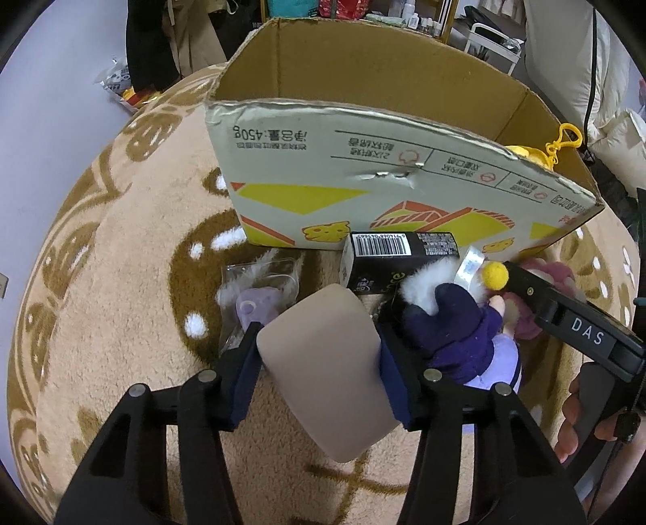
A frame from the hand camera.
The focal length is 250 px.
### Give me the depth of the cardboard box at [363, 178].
The depth is 9.5 centimetres.

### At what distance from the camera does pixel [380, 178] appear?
Close to 9.5 centimetres.

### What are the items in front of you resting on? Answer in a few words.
A fuzzy tan and brown patterned cloth

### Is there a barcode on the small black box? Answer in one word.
Yes

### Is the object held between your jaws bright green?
No, the object between my jaws is pale beige.

